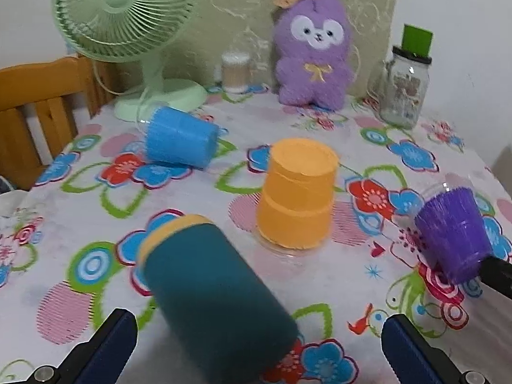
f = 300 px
Prompt: To shift a zoomed-in viewing window from the purple cup near column 450, row 224 over to the orange cup near column 298, row 190, would the window move right or left?
Response: left

Prompt: If a hand at the photo's centre retreats from the purple cup near column 450, row 224, does it go left or right?
Response: left

